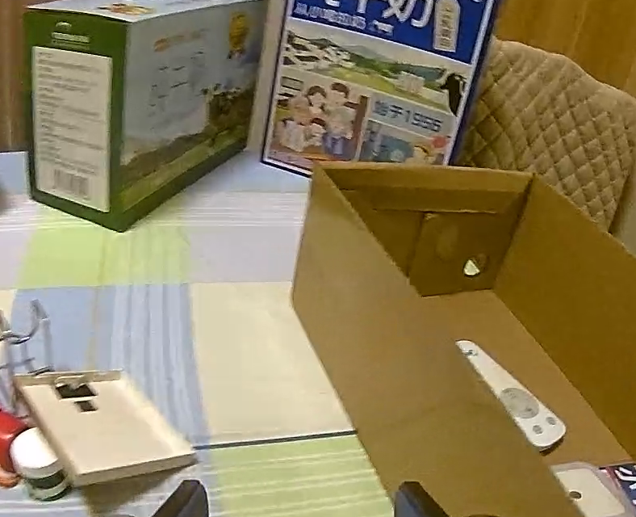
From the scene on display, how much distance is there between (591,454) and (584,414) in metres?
0.04

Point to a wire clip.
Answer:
(22,342)

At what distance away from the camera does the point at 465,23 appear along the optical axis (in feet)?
1.87

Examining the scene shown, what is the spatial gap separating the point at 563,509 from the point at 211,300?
339mm

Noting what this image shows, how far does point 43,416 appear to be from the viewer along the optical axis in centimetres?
30.9

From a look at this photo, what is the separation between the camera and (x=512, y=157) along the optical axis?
0.80 metres

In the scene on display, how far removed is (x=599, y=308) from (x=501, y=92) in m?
0.40

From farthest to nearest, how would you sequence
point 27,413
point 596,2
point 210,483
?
point 596,2 → point 210,483 → point 27,413

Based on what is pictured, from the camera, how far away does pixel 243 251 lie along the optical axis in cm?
55.4

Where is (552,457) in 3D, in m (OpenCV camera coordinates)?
(0.172, 0.140, 0.398)

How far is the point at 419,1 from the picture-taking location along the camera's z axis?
0.58 meters

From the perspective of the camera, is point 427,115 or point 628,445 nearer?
point 628,445

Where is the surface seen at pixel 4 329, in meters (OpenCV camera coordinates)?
(-0.235, 0.047, 0.408)

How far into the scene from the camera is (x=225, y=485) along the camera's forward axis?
1.103ft

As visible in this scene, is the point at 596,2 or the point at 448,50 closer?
the point at 448,50

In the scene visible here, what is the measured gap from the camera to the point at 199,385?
0.40 metres

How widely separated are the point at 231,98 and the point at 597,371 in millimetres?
477

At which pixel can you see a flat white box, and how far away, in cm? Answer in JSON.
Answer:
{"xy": [102, 426], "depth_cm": 33.2}

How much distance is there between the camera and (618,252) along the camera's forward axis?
42.2 cm
